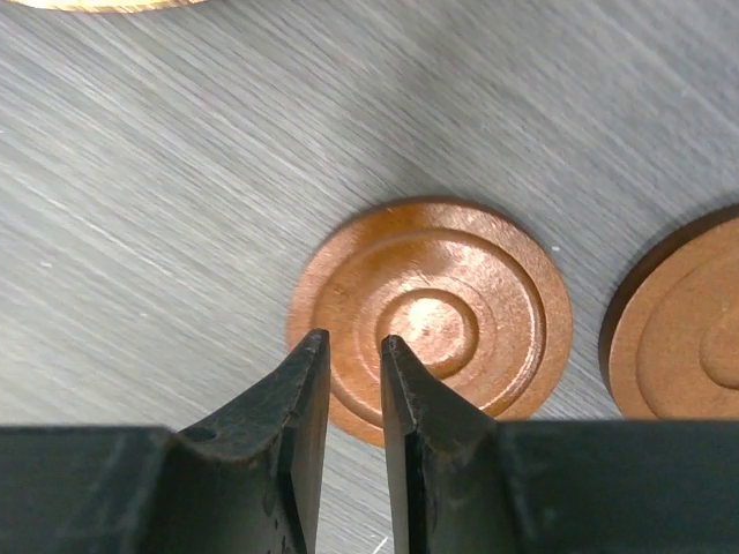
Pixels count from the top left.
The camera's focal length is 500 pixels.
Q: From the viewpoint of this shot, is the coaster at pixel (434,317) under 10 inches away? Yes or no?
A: Yes.
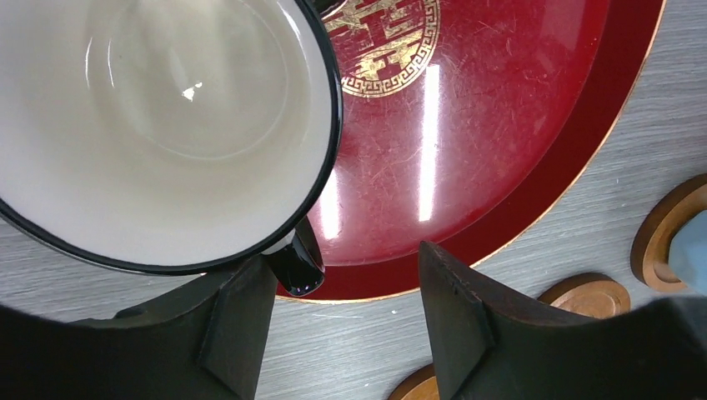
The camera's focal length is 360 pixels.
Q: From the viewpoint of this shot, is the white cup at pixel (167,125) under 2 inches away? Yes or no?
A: No.
